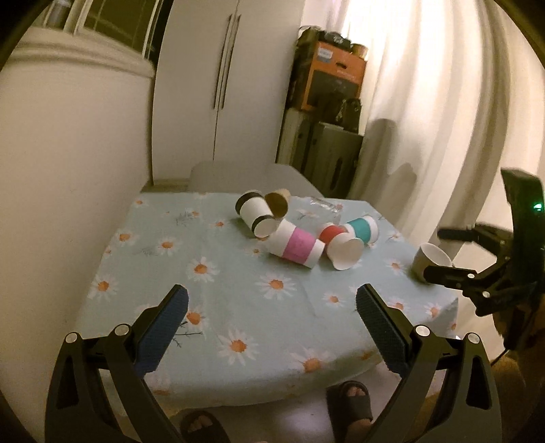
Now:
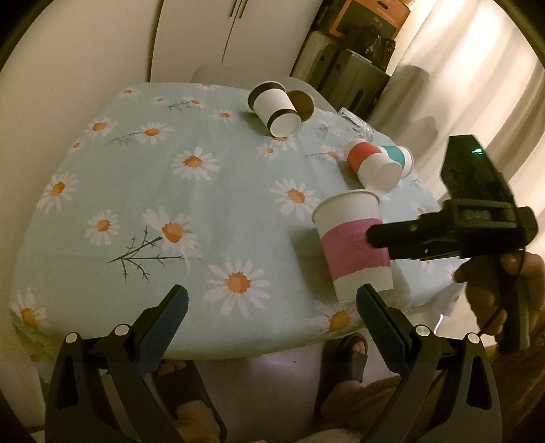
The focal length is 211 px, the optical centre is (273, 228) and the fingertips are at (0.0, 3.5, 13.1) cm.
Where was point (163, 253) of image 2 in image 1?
[189, 331]
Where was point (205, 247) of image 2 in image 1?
[215, 325]
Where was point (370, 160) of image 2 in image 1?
[334, 241]
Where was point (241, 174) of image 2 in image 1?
[235, 274]
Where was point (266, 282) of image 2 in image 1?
[256, 344]
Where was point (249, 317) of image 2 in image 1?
[246, 365]
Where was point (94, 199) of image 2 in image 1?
[134, 297]
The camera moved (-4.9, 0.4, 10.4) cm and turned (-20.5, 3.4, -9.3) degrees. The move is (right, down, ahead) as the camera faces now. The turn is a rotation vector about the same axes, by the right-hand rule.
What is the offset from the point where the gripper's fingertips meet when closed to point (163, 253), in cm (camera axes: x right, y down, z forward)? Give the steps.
Same point in image 1: (189, 331)
Lens distortion: too large to triangulate
Depth by eye ≈ 16.2 cm
Right of the camera ≈ -9.4 cm
Down from the camera ≈ 2.2 cm
Offset = (right, down, depth) − fingertips = (-9.4, 2.2, 16.2) − (0.0, 3.5, 13.1) = (-9.4, -1.3, 3.1) cm
Would the fingertips close on that exact spot? no
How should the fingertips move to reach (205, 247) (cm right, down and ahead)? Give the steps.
Same point in image 1: (215, 325)
Lens distortion: too large to triangulate
Depth by eye ≈ 17.9 cm
Right of the camera ≈ -6.0 cm
Down from the camera ≈ 1.7 cm
Offset = (right, down, depth) − fingertips = (-6.0, 1.7, 17.9) − (0.0, 3.5, 13.1) = (-6.0, -1.8, 4.8) cm
Would the fingertips close on that exact spot? no
